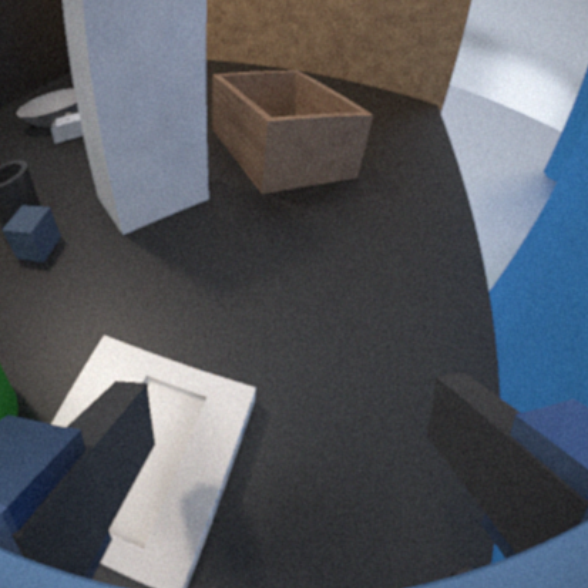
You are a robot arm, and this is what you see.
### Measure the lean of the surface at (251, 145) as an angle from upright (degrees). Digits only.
0

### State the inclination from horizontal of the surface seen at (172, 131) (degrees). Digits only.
90

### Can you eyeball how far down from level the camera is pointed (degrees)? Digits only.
49

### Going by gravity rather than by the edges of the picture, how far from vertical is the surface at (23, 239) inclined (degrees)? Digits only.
1

